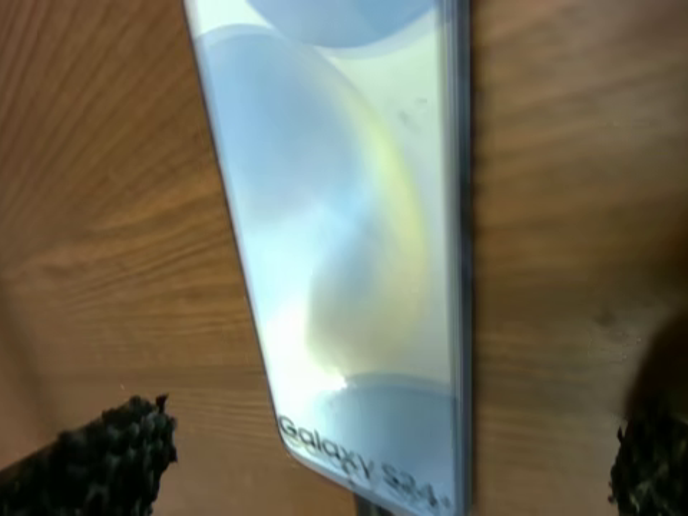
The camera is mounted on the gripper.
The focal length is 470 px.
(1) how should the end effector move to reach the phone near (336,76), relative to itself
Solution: Looks like 14 millimeters to the left, 65 millimeters up and 35 millimeters forward.
